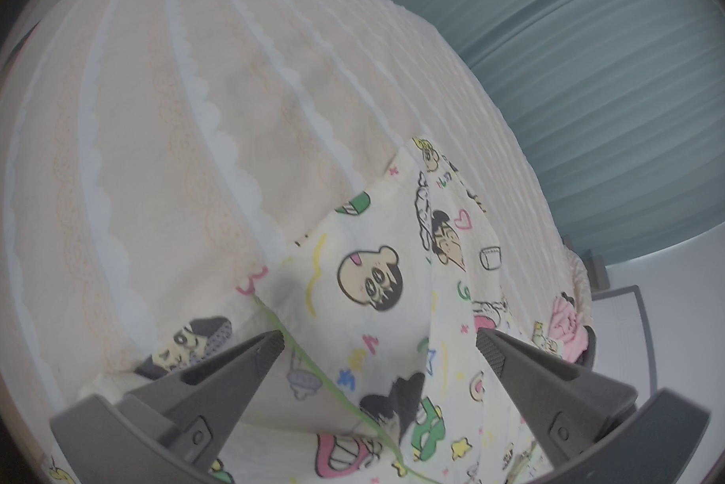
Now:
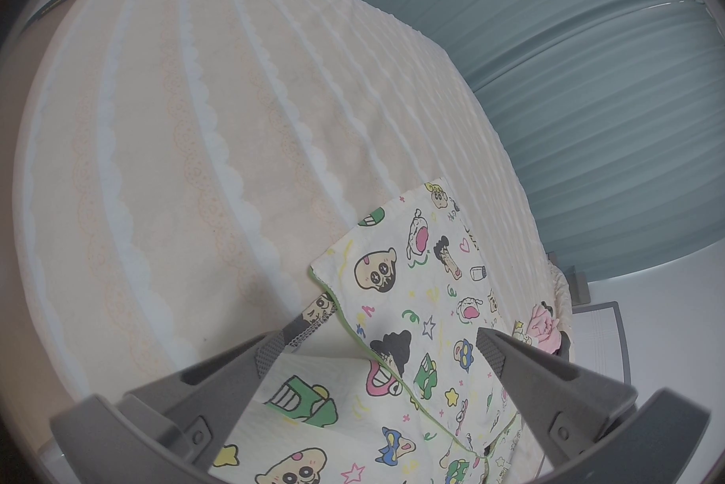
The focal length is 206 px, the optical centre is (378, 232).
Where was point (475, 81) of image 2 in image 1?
[472, 55]
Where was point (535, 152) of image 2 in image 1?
[541, 127]
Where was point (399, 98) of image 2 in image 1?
[363, 52]
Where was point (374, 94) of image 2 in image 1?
[324, 46]
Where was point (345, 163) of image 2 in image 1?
[253, 119]
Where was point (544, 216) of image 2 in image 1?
[556, 197]
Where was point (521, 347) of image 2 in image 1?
on the gripper
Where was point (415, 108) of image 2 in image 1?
[388, 65]
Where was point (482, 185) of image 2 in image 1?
[485, 157]
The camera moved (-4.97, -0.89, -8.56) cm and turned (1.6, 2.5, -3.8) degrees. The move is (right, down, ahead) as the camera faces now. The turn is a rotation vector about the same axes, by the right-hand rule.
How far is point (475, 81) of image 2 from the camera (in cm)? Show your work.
In image 1: (472, 55)
Lens distortion: too large to triangulate
Depth: about 109.3 cm
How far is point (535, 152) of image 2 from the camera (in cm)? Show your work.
In image 1: (541, 127)
Lens distortion: too large to triangulate
Depth: about 109.8 cm
